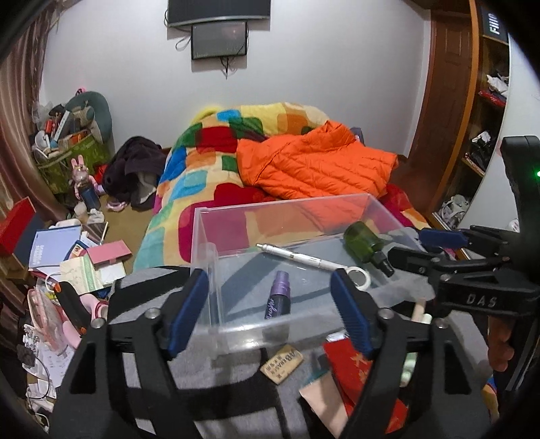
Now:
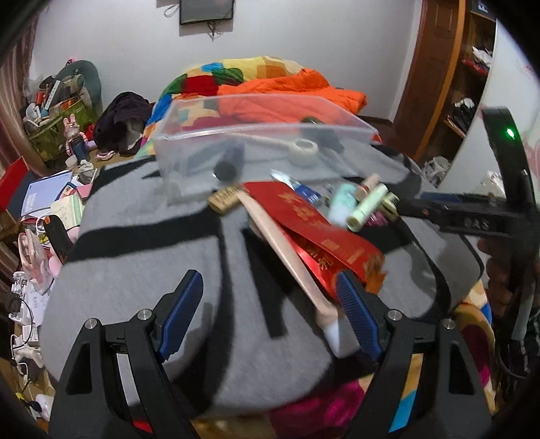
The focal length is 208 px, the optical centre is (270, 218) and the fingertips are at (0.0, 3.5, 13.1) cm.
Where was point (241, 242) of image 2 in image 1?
[299, 413]
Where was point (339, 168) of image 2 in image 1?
[388, 295]
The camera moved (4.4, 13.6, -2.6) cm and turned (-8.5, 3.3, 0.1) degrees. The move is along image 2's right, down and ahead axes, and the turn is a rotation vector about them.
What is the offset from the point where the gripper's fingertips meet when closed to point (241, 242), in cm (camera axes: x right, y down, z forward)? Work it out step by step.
Same point in image 1: (299, 413)
Lens distortion: too large to triangulate
Depth ≈ 17.7 cm
Right of the camera = (x - centre x) × depth / focal length = (241 - 270) × 17.7 / 208 = -2.5 cm
Down from the camera = (y - centre y) × depth / focal length = (242 - 218) × 17.7 / 208 = 2.0 cm
Offset = (right, down, depth) - fingertips = (-2.5, 2.0, 17.7) - (0.0, 3.5, 13.1) = (-2.5, -1.5, 4.6) cm
Between the fingers? no
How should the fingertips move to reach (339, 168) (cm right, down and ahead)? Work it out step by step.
Same point in image 1: (388, 295)
Lens distortion: too large to triangulate
Depth ≈ 25.3 cm
Right of the camera ≈ 8.9 cm
Down from the camera ≈ -6.5 cm
Offset = (right, down, depth) - fingertips = (8.9, -6.5, 25.3) - (0.0, 3.5, 13.1) = (8.9, -10.0, 12.2) cm
Between the fingers? no
